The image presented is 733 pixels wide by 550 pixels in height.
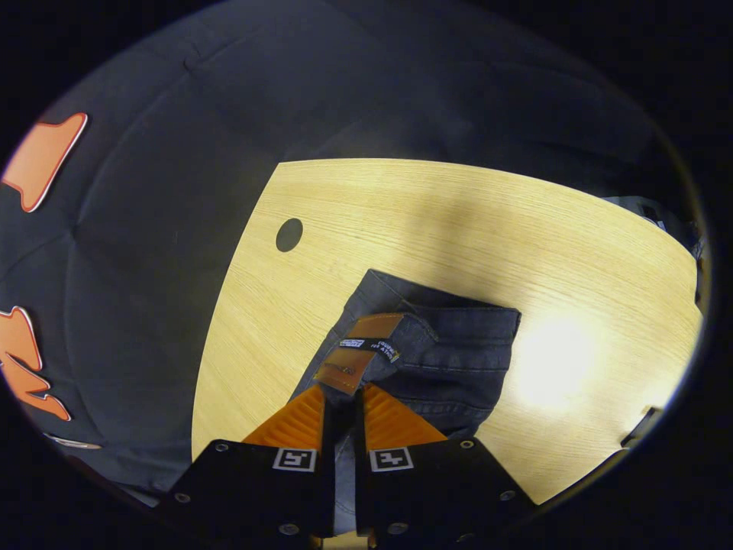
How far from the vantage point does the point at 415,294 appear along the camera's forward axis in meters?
0.227

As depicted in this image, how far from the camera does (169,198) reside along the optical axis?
0.244 m

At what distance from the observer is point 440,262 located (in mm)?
227

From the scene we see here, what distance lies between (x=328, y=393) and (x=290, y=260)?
0.232m

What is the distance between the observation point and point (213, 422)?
0.317 m

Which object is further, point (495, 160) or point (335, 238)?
point (495, 160)

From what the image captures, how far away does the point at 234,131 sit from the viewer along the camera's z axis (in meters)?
0.285

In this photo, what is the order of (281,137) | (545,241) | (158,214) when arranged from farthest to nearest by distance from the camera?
1. (281,137)
2. (158,214)
3. (545,241)

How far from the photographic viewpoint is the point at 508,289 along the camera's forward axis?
191 mm

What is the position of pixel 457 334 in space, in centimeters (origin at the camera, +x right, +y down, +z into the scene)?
(7.8, 5.5, 19.1)

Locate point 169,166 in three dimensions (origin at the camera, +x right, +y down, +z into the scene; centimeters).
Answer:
(-26.5, -17.5, 22.3)

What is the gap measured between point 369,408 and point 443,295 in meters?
0.138

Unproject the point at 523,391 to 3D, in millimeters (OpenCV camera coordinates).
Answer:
(138, 110, 155)

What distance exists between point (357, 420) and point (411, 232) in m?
0.205

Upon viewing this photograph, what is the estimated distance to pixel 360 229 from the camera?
11.00 inches

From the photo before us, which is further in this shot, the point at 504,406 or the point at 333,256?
the point at 333,256

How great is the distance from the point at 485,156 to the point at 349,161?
0.516 metres

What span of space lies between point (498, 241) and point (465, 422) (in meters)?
0.183

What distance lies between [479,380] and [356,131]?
0.535 meters

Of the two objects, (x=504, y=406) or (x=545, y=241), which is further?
(x=545, y=241)

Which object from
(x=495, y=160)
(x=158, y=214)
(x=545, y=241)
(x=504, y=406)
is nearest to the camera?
(x=504, y=406)

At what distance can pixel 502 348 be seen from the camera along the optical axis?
17.3 centimetres

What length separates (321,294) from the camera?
0.911ft
